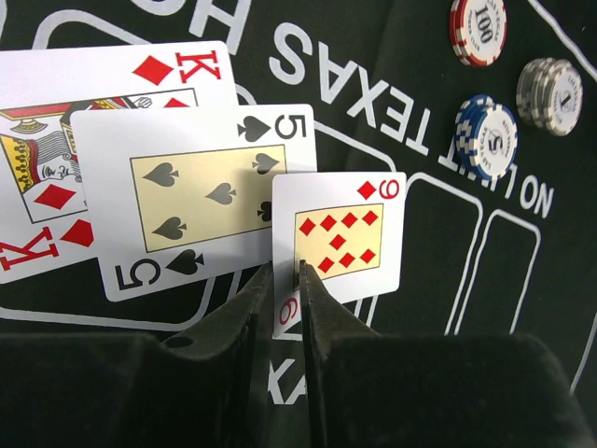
Query: Report the depth value at the spot at pixel (x=27, y=211). No need to be exact.
Result: About 4 in.
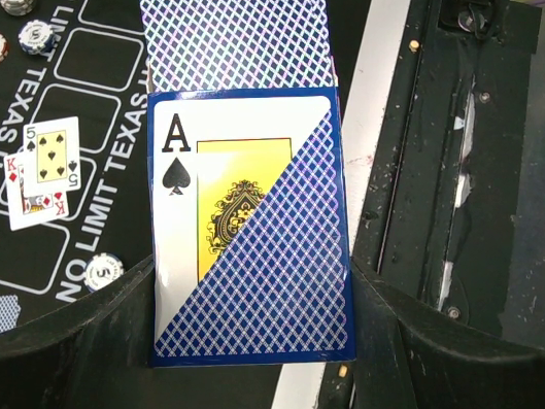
Query: Report the depth value at the spot at pixel (x=179, y=60). No need to be exact.
Result: About 6 in.
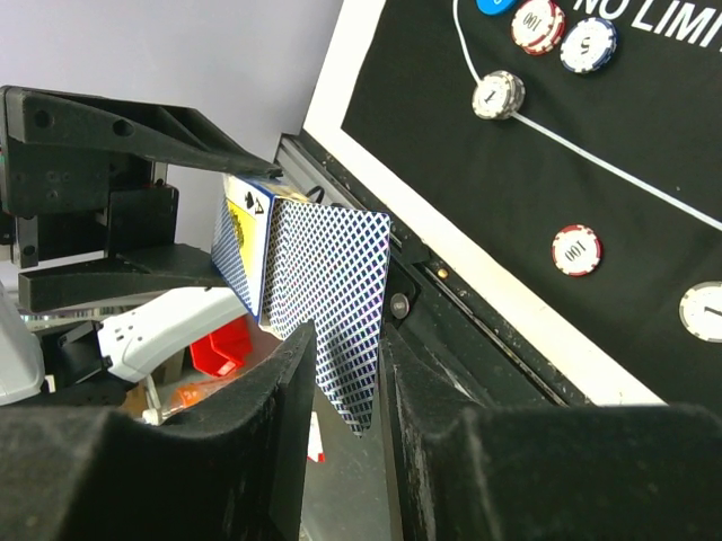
Query: Report the depth value at the spot at pixel (x=226, y=381). No need to be exact.
Result: About 31 in.
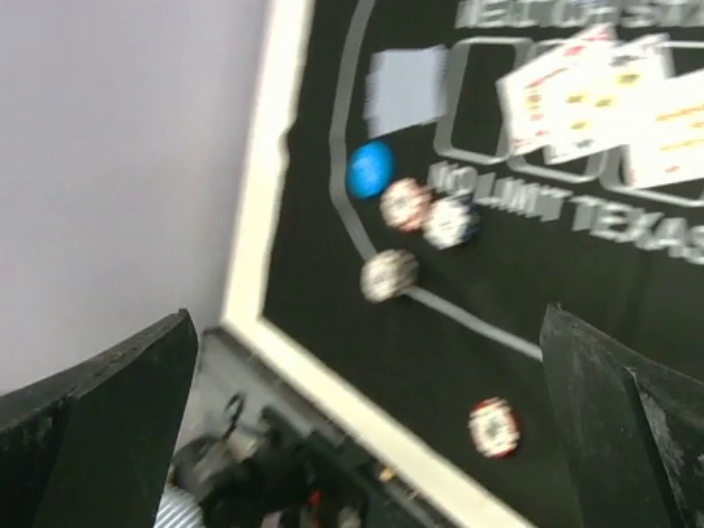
Query: Report the depth value at the spot at pixel (x=322, y=480). No need to be exact.
Result: About 25 in.
